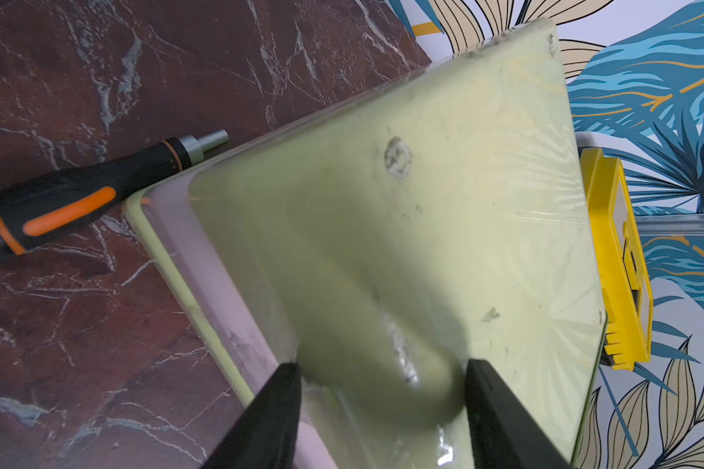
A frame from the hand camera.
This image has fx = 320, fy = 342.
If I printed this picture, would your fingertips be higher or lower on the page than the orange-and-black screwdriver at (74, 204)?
lower

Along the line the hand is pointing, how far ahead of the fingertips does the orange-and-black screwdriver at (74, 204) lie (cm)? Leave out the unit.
9.7

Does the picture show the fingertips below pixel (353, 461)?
no

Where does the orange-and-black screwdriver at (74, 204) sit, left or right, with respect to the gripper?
left

